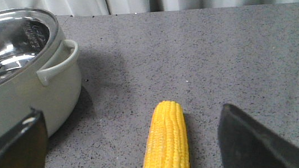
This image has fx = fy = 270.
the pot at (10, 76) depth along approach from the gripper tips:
19.6 cm
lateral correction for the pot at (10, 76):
Left
